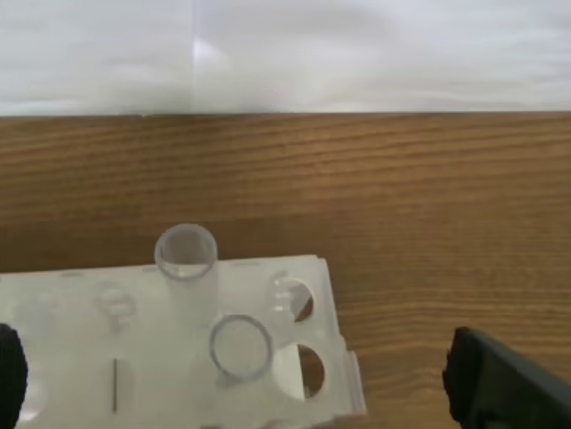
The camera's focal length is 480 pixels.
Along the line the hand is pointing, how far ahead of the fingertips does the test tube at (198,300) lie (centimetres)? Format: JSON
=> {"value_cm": 5.9}
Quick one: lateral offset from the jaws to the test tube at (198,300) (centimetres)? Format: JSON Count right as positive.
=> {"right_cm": -1.4}
